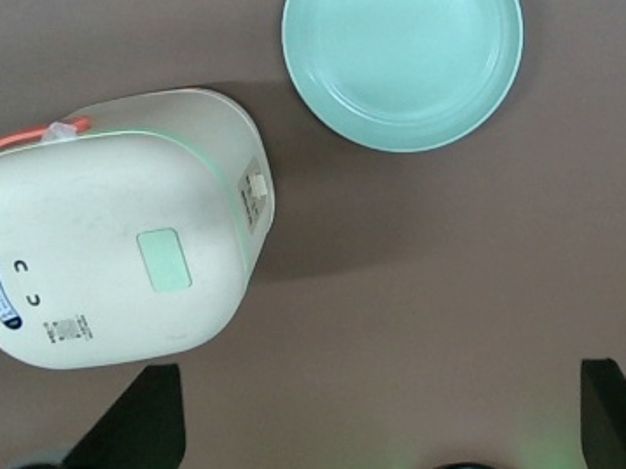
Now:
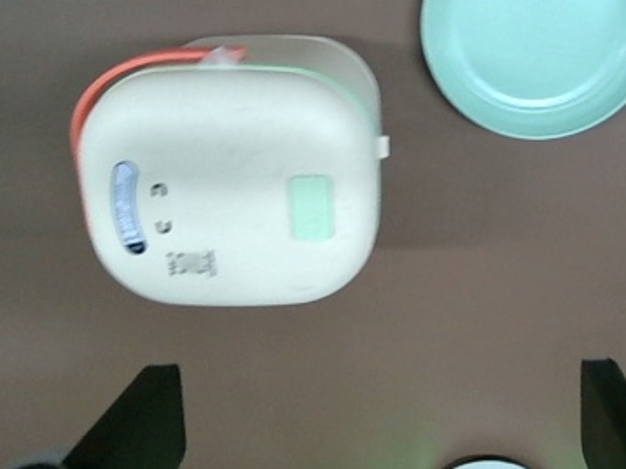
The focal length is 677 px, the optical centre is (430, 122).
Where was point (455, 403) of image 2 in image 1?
[410, 417]
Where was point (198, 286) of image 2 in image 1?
[81, 349]
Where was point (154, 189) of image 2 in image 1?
[17, 266]
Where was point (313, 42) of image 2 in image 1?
[180, 95]
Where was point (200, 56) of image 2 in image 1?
[40, 134]
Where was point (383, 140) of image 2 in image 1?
[259, 178]
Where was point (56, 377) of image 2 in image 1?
[26, 446]
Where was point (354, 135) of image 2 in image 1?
[194, 184]
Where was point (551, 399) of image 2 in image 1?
[505, 400]
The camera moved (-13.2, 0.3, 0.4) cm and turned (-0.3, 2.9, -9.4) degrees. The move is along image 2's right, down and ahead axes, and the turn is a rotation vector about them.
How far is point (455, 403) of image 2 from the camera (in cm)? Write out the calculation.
Same point in image 1: (410, 417)
Lens distortion: small
With the camera's turn undone = (410, 417) rotated by (0.3, -2.9, 9.4) degrees = (328, 404)
Shift in x = 328 - 455 = -127 px
Pixels from centre = 328 - 430 = -102 px
Depth = (focal length * move right - pixels from centre * move ahead) / shift = (677 * (-13.2) - (-102) * 0.4) / (-127) = (-8936.4 - (-40.8)) / (-127) = -8895.6 / (-127) = 70.0 cm
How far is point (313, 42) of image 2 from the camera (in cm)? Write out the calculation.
Same point in image 1: (180, 95)
Lens distortion: small
With the camera's turn undone = (180, 95) rotated by (0.3, -2.9, 9.4) degrees = (149, 47)
Shift in x = 149 - 313 = -164 px
Pixels from centre = 149 - 430 = -281 px
Depth = (focal length * move right - pixels from centre * move ahead) / shift = (677 * (-13.2) - (-281) * 0.4) / (-164) = (-8936.4 - (-112.4)) / (-164) = -8824 / (-164) = 53.8 cm
